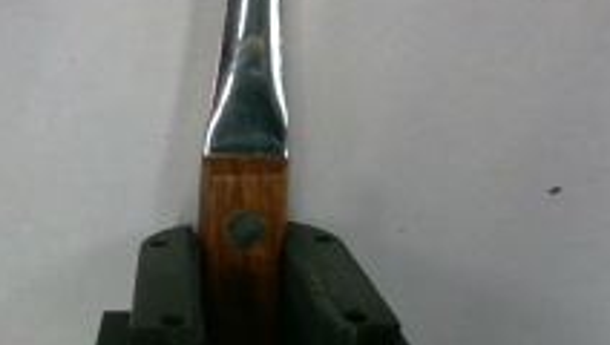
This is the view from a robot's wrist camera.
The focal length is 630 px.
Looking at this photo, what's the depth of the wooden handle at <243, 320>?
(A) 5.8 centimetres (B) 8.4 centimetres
(B)
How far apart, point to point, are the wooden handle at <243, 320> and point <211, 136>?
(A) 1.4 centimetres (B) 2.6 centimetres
(B)
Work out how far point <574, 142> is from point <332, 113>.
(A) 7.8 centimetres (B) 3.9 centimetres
(B)
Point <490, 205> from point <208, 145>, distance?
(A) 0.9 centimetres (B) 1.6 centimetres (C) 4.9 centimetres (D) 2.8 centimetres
(C)
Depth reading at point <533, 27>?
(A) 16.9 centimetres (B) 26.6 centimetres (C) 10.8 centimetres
(C)
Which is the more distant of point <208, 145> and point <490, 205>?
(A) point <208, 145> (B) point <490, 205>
(B)
